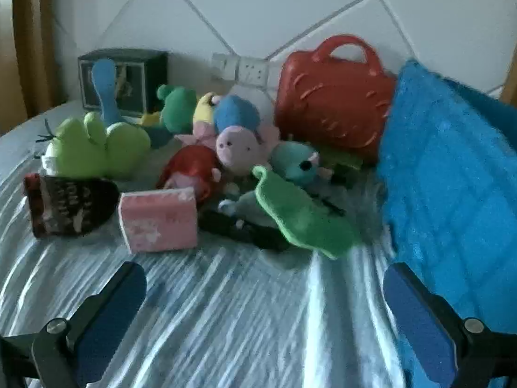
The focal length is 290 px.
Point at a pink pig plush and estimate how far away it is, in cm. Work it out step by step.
Pixel: (241, 148)
Opposite edges: (247, 129), (248, 174)
Size in pixels = sqrt((248 - 247)^2 + (174 - 129)^2) = 45 px
Physical size: about 8.1 cm
Depth = focal length * physical size / size in pixels = 290 * 8.1 / 45 = 52.2 cm
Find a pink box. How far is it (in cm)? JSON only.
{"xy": [160, 220], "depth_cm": 38.9}
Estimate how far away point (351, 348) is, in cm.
31.1
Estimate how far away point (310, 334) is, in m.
0.330
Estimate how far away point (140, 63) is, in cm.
65.4
